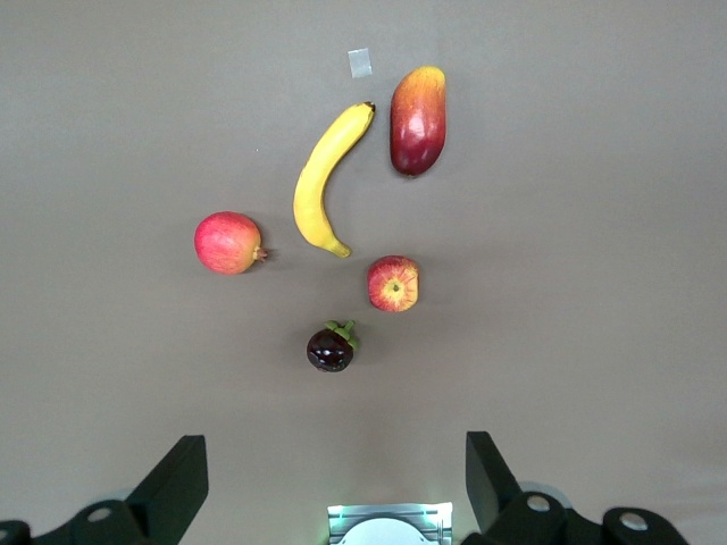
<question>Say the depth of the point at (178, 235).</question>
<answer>Somewhere near 581 millimetres.</answer>
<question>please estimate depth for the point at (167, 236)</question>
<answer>Close to 582 millimetres.</answer>
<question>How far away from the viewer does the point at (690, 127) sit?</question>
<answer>530 millimetres.</answer>
